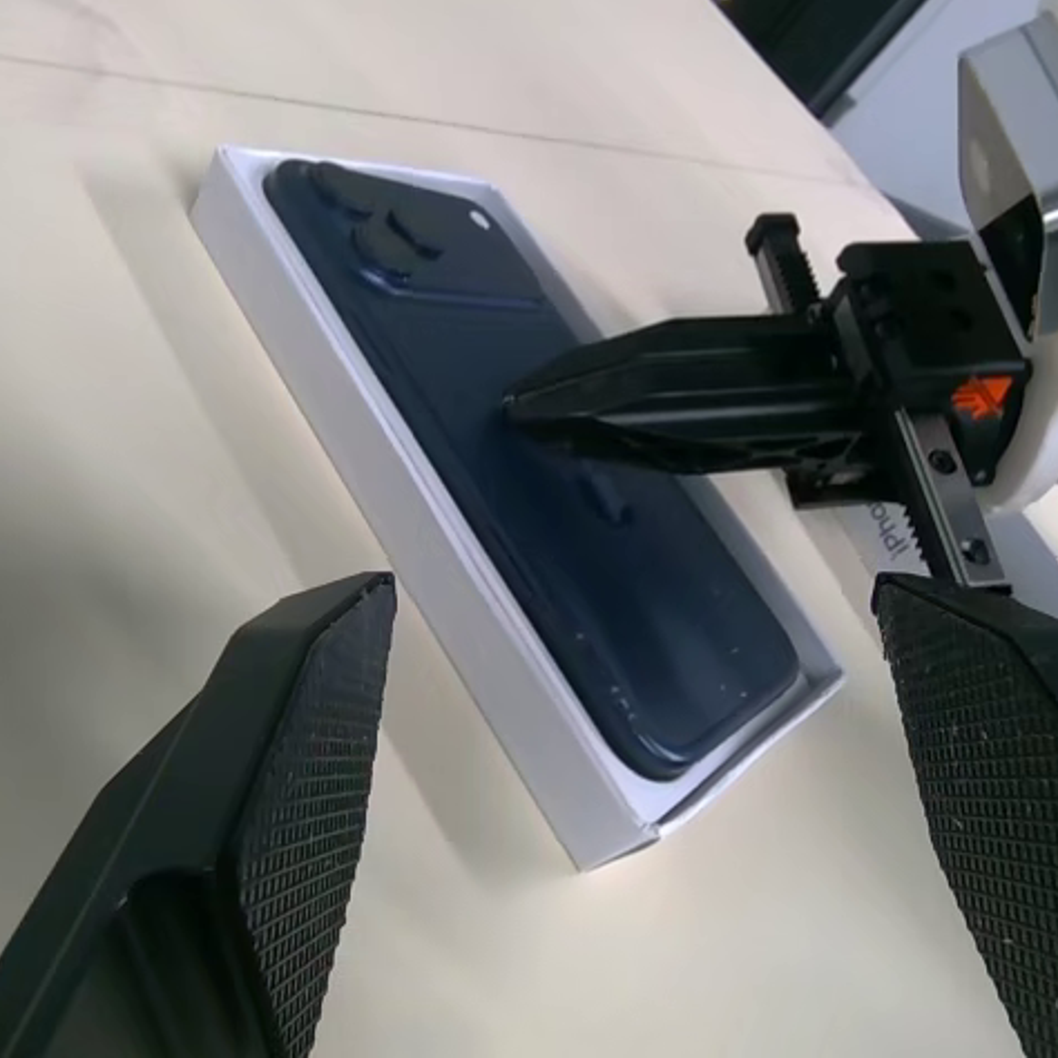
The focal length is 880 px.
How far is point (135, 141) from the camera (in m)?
0.211
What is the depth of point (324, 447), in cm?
19.0
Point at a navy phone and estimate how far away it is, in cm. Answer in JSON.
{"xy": [632, 590], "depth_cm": 18.7}
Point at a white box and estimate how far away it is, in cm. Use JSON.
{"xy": [603, 811], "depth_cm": 16.0}
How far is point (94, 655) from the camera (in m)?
0.136
